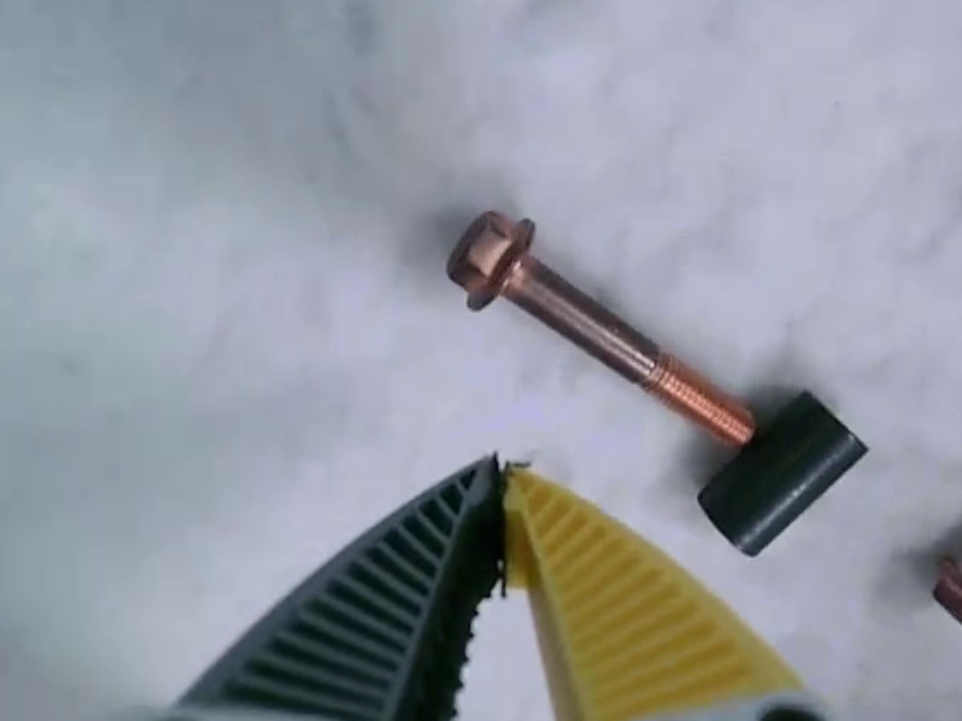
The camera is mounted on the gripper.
The black sleeve at column 784, row 471 is how far from the copper bolt at column 590, row 325?
Answer: Somewhere around 0.052 meters.
I'd like to know the width of the black sleeve at column 784, row 471.
Answer: Approximately 0.018 meters.
Can you tell how far the copper bolt at column 590, row 325 is from the camera?
Answer: It's about 0.156 meters away.
Whats the length of the black sleeve at column 784, row 471
Answer: It's 0.034 meters long.
